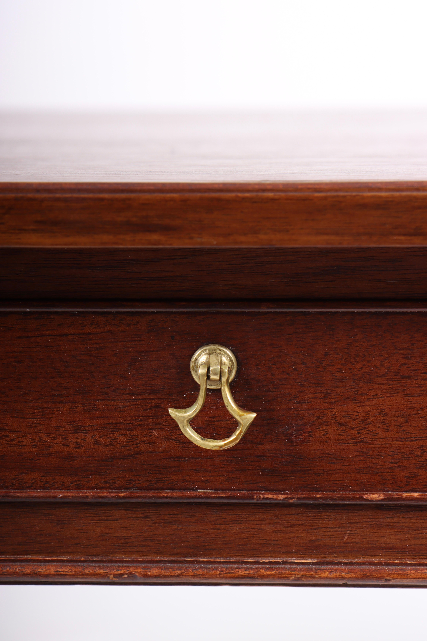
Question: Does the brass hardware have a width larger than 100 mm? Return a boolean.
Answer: False

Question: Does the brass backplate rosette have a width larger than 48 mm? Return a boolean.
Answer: False

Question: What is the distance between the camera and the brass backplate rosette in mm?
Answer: 368 mm.

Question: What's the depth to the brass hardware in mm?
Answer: 367 mm.

